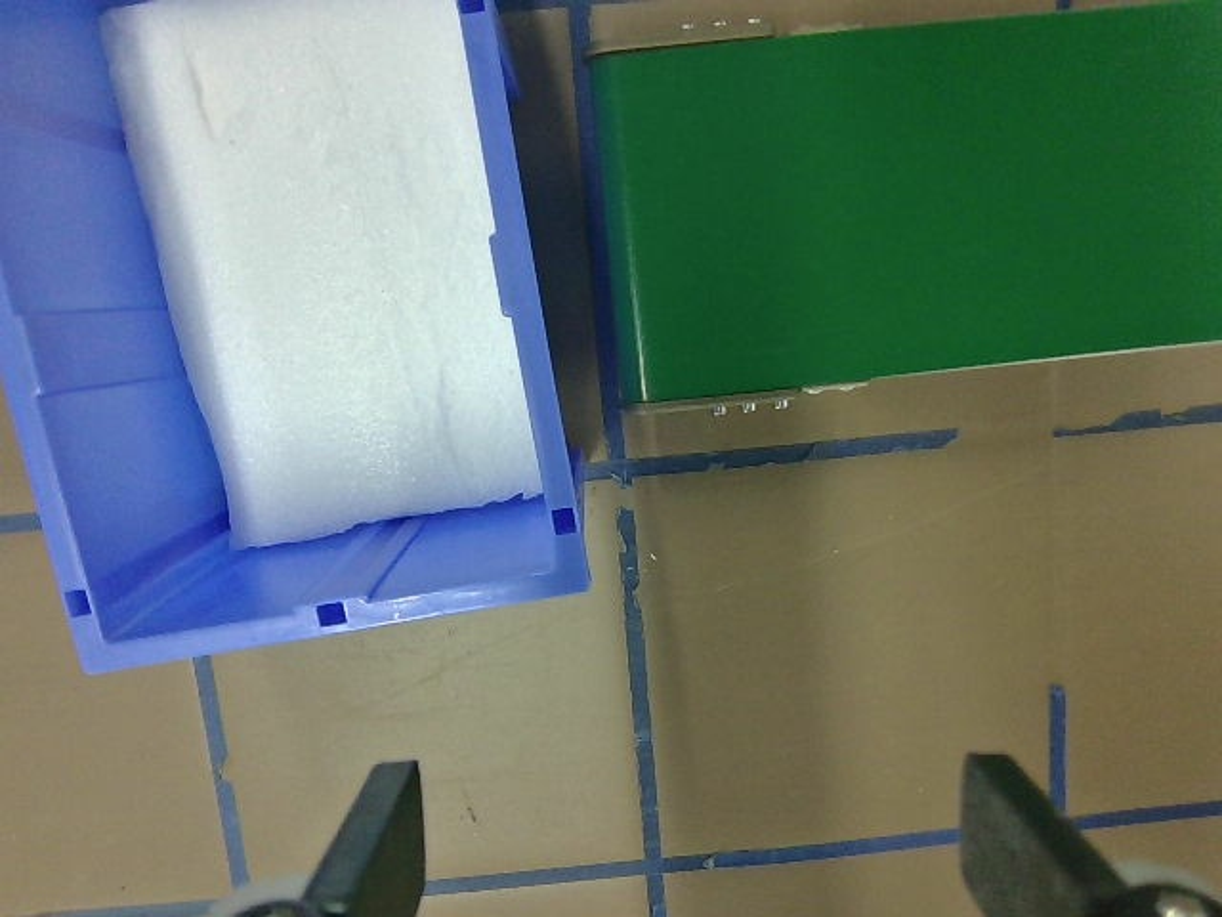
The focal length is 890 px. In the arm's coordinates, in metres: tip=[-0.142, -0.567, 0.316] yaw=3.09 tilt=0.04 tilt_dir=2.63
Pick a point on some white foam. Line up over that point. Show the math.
White foam: at (302, 132)
Where the gripper would land: (622, 490)
Gap right in the image: about -0.147 m
Gap up in the image: about 0.180 m
Image right, in the arm's axes = (cos(yaw), sin(yaw)) = (cos(3.09), sin(3.09)) = (-0.999, 0.052)
Image up, in the arm's axes = (-sin(yaw), cos(yaw)) = (-0.052, -0.999)
Move = gap right * image right + gap up * image up = -0.147 * (-0.999, 0.052) + 0.180 * (-0.052, -0.999) = (0.137, -0.187) m
Goal = tip + move = (-0.142, -0.567) + (0.137, -0.187) = (-0.005, -0.754) m
Distance to move = sqrt(0.137^2 + (-0.187)^2) = 0.232 m
Lined up already (within 0.02 m)? 0.232 >= 0.02, so no
